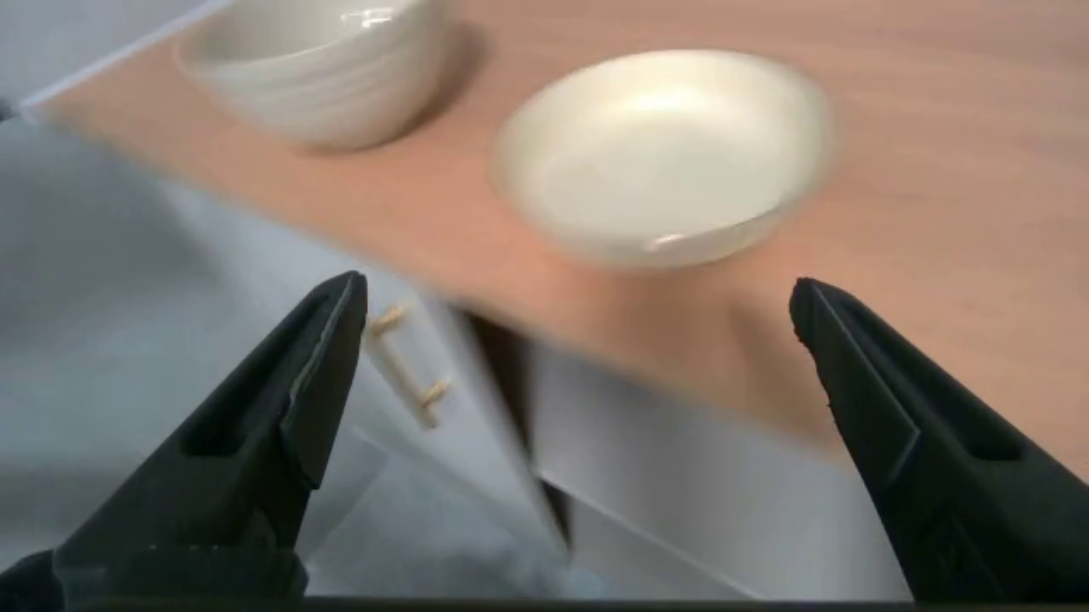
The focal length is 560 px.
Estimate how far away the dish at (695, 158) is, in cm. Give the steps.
Actual span ≈ 14.4 cm
Endpoints: (497, 158), (824, 158)
Apparent span = 824 − 497 = 327 px
Distance = focal length × actual span / apparent span = 560 × 14.4 / 327 = 24.7 cm
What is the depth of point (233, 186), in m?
0.30
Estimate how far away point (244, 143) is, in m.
0.33
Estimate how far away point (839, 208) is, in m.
0.23
